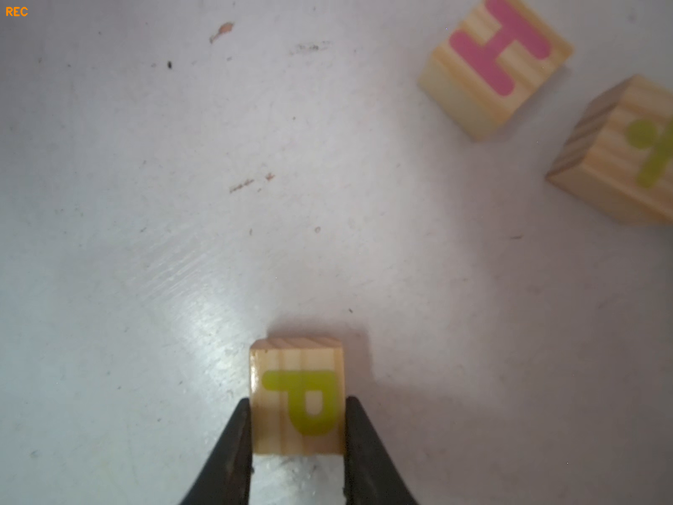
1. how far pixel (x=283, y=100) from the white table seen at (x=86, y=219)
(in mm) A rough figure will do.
90
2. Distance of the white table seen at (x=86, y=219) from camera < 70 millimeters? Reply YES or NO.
NO.
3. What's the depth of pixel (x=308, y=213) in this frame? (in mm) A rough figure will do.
105
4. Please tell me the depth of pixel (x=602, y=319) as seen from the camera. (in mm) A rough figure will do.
108
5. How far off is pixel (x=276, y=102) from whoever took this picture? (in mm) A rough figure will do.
105
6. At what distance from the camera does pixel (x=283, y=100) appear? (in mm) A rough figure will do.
105
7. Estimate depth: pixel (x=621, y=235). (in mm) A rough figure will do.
108
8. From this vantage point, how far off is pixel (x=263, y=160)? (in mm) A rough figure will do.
105
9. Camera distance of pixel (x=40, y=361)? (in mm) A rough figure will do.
101
